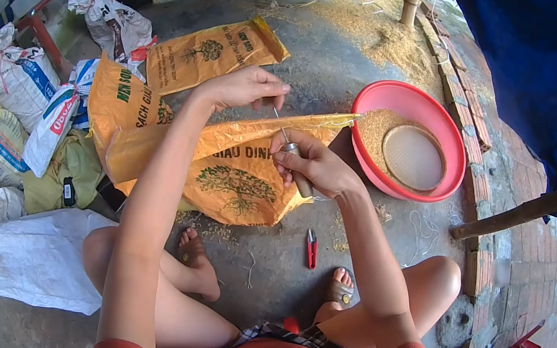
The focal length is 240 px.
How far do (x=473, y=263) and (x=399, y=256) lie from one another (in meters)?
0.324

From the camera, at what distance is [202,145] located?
33.1 centimetres

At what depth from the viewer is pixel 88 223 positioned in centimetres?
59.9

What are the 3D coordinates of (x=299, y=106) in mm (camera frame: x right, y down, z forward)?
(78, -258, 898)

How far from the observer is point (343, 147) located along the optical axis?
83.4 cm

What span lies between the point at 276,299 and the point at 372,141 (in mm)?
614

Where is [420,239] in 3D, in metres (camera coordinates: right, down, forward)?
(0.501, 0.220, 0.726)

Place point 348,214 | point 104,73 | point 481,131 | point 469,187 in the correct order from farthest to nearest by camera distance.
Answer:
point 481,131 > point 469,187 > point 104,73 > point 348,214

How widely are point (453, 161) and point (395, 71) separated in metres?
0.552

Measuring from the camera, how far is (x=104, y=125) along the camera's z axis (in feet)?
1.233

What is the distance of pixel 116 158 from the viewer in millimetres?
331

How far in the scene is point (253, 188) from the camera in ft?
1.778

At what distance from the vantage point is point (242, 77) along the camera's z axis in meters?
0.282

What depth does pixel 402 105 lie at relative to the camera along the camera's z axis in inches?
34.54

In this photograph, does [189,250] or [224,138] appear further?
[189,250]

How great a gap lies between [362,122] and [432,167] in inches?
13.01

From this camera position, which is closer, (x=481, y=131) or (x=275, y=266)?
(x=275, y=266)

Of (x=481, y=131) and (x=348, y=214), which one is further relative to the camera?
(x=481, y=131)

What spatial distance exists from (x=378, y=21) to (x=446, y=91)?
645 millimetres

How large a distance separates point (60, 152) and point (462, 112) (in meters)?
1.753

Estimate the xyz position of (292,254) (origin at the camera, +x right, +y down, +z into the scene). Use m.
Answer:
(0.042, 0.240, 0.699)

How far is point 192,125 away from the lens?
279mm

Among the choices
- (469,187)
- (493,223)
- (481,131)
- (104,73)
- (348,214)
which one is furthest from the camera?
(481,131)
